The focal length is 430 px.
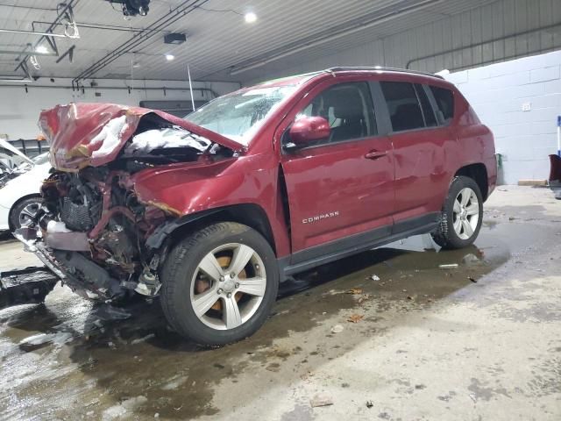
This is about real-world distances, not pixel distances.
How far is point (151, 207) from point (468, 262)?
2920 millimetres

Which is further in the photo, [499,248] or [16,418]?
[499,248]

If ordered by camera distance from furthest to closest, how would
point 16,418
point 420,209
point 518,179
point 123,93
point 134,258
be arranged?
point 123,93 > point 518,179 > point 420,209 > point 134,258 > point 16,418

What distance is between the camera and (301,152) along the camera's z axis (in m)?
2.88

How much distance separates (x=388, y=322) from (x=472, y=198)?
2.14 metres

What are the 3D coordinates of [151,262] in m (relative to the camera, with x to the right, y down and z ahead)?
(-0.75, 0.30, 2.48)

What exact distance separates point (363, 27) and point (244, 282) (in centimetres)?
1090

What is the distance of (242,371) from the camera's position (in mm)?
2355

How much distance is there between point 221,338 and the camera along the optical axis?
2588 millimetres

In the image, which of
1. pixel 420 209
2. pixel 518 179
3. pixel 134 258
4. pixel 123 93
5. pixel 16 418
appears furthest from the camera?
pixel 123 93

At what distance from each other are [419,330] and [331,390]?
2.75 feet

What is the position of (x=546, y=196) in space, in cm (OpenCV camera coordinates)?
(467, -25, 747)

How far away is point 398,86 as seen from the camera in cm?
365

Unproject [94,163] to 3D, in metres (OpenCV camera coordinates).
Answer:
(-1.03, -0.26, 2.36)

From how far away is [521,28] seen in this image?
10992 mm

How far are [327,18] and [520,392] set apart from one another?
1093 centimetres

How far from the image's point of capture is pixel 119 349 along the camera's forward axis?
279 cm

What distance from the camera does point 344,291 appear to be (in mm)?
3441

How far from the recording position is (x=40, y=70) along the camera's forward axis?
1436 centimetres

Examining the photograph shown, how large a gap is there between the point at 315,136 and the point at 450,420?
1.72 metres

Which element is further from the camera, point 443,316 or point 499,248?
point 499,248

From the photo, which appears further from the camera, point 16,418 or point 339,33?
point 339,33

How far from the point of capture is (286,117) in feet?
9.46
